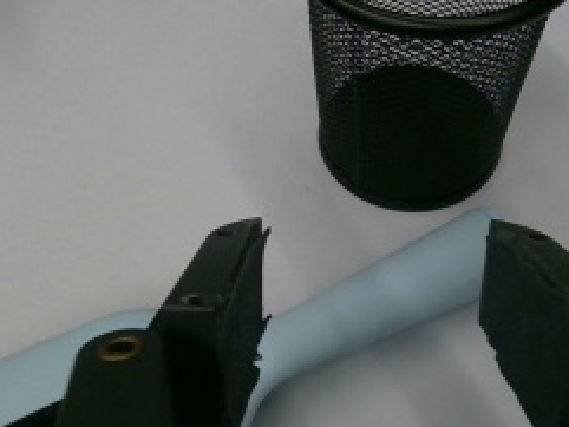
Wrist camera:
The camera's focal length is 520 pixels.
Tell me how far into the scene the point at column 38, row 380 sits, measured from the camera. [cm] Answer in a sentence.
Measured from the camera, the point at column 38, row 380 is 16.1 cm away.
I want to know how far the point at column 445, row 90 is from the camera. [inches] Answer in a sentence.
The z-distance from the camera to the point at column 445, row 90 is 6.3 in.
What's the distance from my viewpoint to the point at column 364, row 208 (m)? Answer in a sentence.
The range from the camera to the point at column 364, row 208 is 0.220 m.
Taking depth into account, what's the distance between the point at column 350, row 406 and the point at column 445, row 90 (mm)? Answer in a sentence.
The distance from the point at column 350, row 406 to the point at column 445, row 90 is 113 mm.
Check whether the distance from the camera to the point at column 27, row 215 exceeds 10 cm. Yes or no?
yes
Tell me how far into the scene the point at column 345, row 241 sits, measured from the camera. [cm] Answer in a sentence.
The point at column 345, row 241 lies at roughly 21.3 cm from the camera.
